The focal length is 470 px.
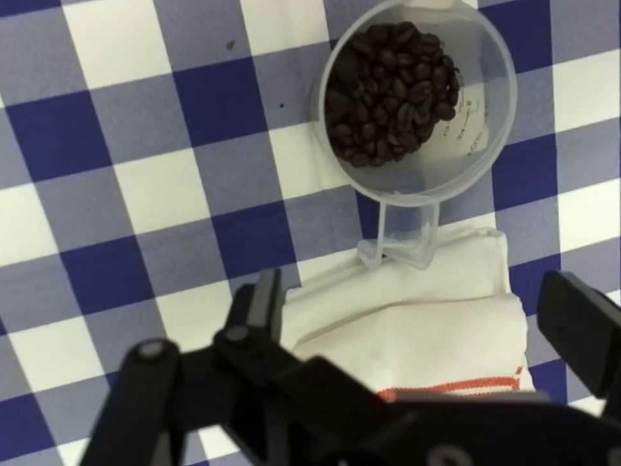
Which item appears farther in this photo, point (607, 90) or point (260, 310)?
point (607, 90)

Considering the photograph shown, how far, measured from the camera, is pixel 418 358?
0.29 meters

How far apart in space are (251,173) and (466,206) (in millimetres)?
135

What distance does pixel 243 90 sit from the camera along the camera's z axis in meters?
0.27

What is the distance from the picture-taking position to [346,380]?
0.09 metres

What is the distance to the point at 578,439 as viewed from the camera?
0.09 metres

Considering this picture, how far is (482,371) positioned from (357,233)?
0.12 m

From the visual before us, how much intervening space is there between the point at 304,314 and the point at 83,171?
149 millimetres

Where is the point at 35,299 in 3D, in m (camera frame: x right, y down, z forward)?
(-0.161, 0.039, 0.282)

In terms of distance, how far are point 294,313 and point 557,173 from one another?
0.19 metres

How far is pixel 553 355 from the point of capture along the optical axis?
0.34 metres

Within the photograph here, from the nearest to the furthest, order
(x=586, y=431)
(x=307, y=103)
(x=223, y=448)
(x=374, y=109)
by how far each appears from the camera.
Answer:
(x=586, y=431)
(x=374, y=109)
(x=307, y=103)
(x=223, y=448)

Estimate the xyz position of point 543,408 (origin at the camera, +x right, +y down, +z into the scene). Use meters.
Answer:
(0.048, 0.036, 0.096)

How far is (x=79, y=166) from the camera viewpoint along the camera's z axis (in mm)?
265

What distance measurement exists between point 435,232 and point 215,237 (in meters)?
0.13

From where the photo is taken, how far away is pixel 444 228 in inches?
11.81

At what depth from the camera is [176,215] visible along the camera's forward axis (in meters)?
0.28

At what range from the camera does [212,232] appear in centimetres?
28.4

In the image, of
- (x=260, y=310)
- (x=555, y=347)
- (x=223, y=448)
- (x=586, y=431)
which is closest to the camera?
(x=586, y=431)

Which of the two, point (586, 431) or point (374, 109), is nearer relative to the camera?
point (586, 431)

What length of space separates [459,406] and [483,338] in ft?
0.67

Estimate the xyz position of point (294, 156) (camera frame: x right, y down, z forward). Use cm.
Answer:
(-0.9, -4.5, 27.8)

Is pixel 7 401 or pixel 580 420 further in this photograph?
pixel 7 401
